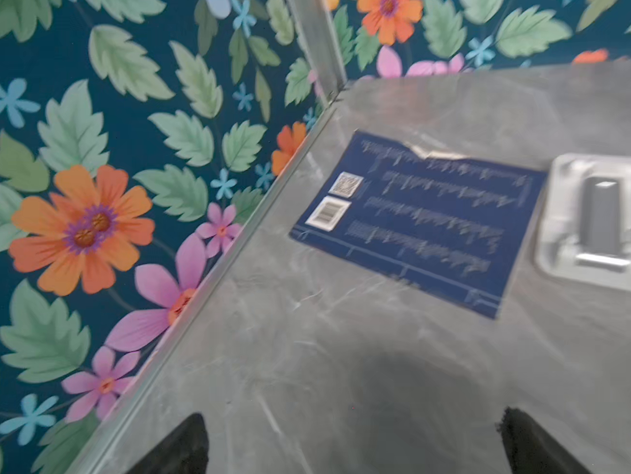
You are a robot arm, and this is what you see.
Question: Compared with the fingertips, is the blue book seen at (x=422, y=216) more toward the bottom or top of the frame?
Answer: The blue book seen at (x=422, y=216) is nearer the top of the frame than the fingertips.

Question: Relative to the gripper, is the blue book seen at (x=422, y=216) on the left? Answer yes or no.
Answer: no

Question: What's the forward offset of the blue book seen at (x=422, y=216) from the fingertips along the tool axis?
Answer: Ignoring sideways offset, the blue book seen at (x=422, y=216) is ahead of the fingertips along the gripper's axis by 18.7 cm.

